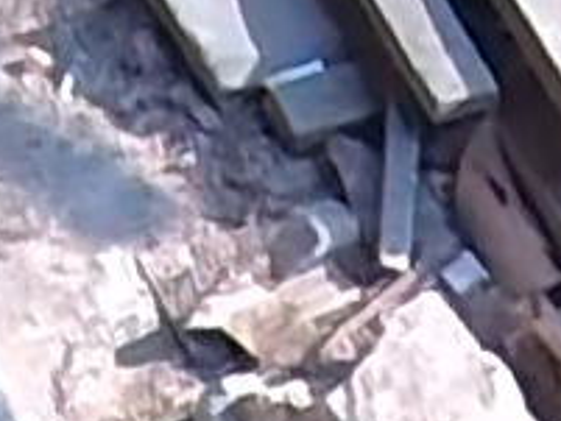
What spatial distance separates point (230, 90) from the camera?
0.866 m

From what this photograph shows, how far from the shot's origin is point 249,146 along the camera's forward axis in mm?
853

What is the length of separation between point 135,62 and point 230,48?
59mm

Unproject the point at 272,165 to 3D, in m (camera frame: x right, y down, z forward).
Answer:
(-0.004, -0.022, 0.845)

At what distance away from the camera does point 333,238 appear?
812 mm

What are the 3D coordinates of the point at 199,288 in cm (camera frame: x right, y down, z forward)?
(-3.8, 3.7, 81.9)

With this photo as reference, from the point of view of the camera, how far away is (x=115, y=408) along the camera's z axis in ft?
2.575

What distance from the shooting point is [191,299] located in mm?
816

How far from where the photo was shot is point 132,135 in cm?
88.2

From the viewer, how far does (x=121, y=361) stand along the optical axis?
803mm

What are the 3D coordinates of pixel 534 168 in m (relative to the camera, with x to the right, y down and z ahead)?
(0.116, -0.019, 0.788)

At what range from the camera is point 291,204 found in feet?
2.721

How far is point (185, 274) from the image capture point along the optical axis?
0.823 meters
